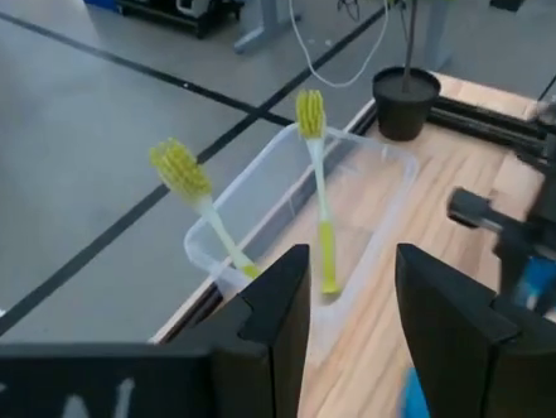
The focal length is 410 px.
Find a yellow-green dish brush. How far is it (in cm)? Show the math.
Pixel: (310, 115)
Endpoints: (308, 91), (326, 293)
Span in the image = √((326 - 308)² + (293 - 91)²) = 203 px
Actual span ≈ 25.9 cm
Depth = focal length × actual span / span in the image = 410 × 25.9 / 203 = 52.3 cm
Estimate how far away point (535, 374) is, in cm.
4.9
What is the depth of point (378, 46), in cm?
285.8
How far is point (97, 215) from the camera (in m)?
1.818
